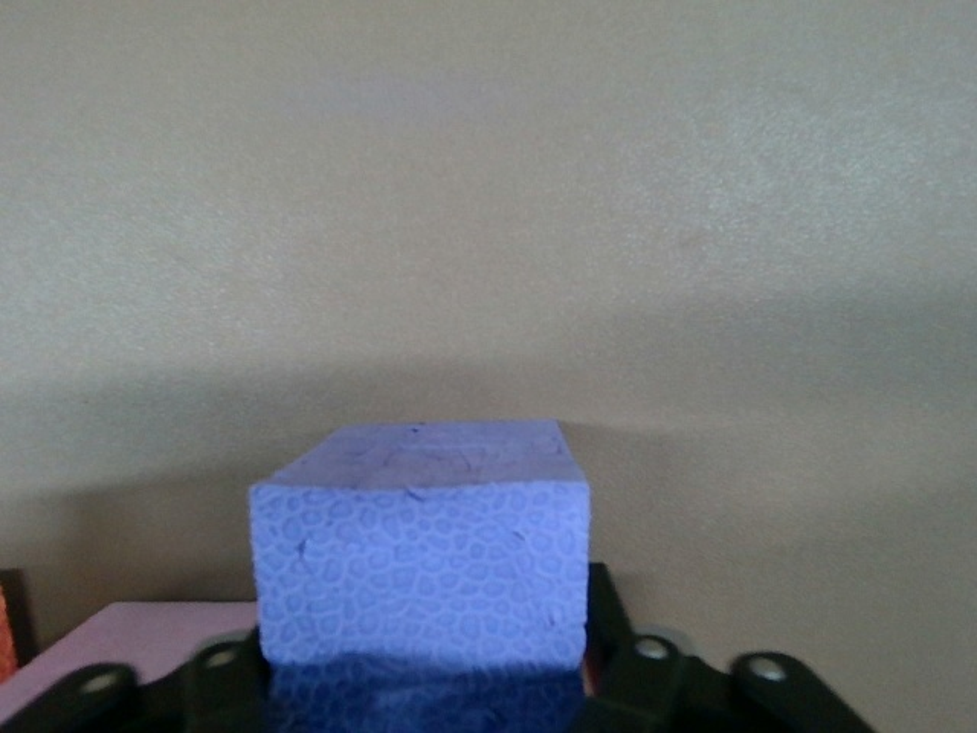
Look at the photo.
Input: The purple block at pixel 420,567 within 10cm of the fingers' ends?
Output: Yes
